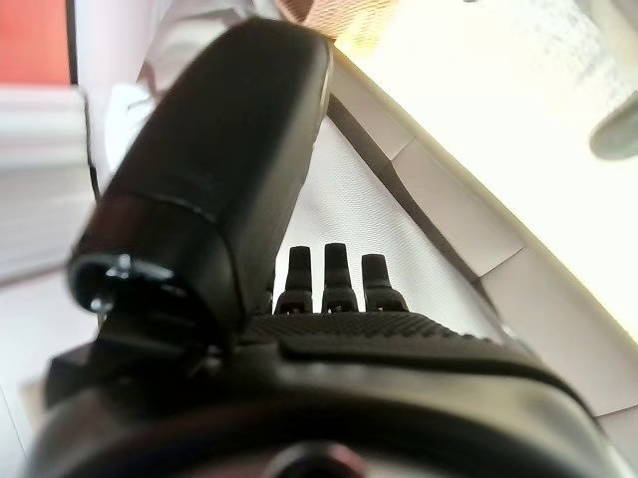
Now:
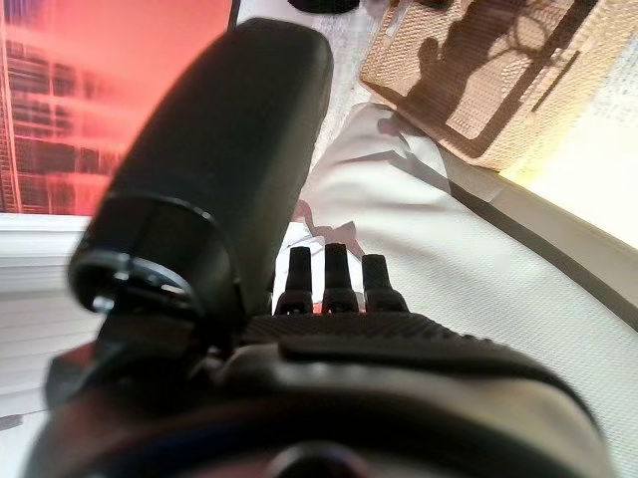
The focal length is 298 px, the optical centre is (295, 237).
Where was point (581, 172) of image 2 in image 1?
[415, 48]
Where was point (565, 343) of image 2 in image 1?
[326, 180]
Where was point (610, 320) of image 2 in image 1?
[359, 164]
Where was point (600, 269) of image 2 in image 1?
[375, 130]
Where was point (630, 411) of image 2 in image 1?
[348, 218]
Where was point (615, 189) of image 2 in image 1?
[435, 65]
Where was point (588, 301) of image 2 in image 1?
[351, 152]
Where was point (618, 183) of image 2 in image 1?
[437, 59]
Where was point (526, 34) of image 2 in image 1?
out of view
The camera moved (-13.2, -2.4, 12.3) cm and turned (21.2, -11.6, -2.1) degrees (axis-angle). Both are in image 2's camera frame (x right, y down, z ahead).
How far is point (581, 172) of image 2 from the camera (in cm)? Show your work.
Same point in image 1: (415, 48)
Lens distortion: small
Corrected for the turn = (415, 48) rotated by (-21.2, 11.6, 2.1) degrees = (473, 172)
Parallax in x = 473 - 581 = -108 px
Pixels from centre = 473 - 295 = 178 px
Depth = (focal length * move right - pixels from centre * move ahead) / parallax = (298 * (-13.2) - 178 * 12.3) / (-108) = (-3933.6 - 2189.4) / (-108) = -6123 / (-108) = 56.7 cm
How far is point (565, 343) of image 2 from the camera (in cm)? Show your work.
Same point in image 1: (326, 180)
Lens distortion: small
Corrected for the turn = (326, 180) rotated by (-21.2, 11.6, 2.1) degrees = (390, 294)
Parallax in x = 390 - 565 = -175 px
Pixels from centre = 390 - 295 = 95 px
Depth = (focal length * move right - pixels from centre * move ahead) / parallax = (298 * (-13.2) - 95 * 12.3) / (-175) = (-3933.6 - 1168.5) / (-175) = -5102.1 / (-175) = 29.2 cm
